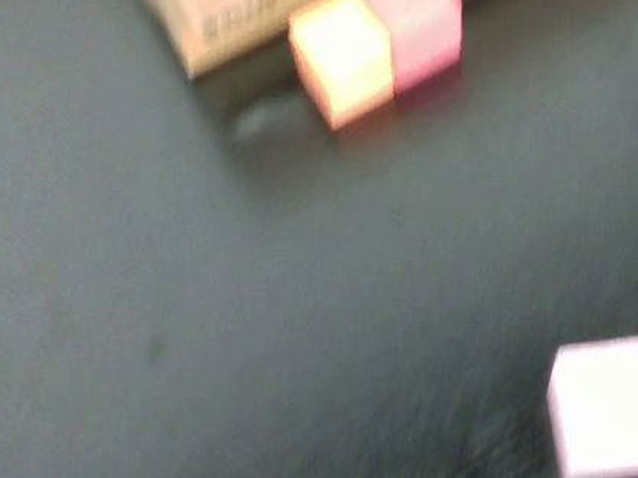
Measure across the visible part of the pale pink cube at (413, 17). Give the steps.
Physical size ≈ 3.7 cm
Edges: (387, 27), (460, 1)
Size in the image = sqrt((460 - 387)^2 + (27 - 1)^2) = 77 px
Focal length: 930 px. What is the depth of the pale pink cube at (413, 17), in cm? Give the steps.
Depth = focal length * physical size / size in the image = 930 * 3.7 / 77 = 44.7 cm
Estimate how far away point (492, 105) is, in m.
0.452
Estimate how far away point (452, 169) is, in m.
0.436
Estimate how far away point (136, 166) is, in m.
0.454
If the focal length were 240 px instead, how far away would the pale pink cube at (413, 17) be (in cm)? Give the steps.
Depth = focal length * physical size / size in the image = 240 * 3.7 / 77 = 11.5 cm
